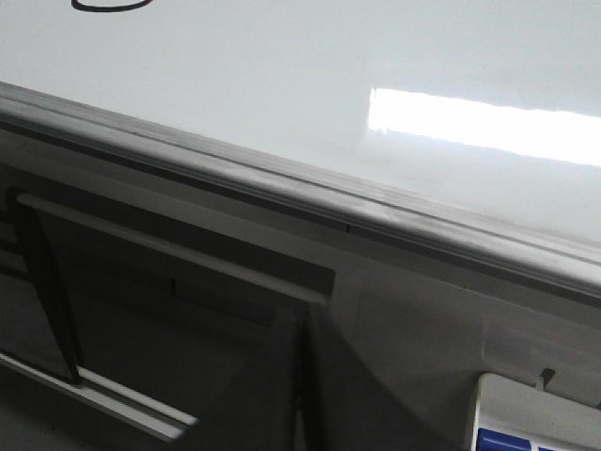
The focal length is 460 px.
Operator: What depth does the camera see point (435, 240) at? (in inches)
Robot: 8.7 inches
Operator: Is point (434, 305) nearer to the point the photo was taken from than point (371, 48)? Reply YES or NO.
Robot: NO
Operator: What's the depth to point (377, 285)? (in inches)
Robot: 12.5 inches
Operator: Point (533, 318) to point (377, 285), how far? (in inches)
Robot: 3.8 inches
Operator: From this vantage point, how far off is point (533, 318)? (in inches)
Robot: 11.1 inches
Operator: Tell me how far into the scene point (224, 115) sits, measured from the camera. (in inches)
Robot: 10.1 inches
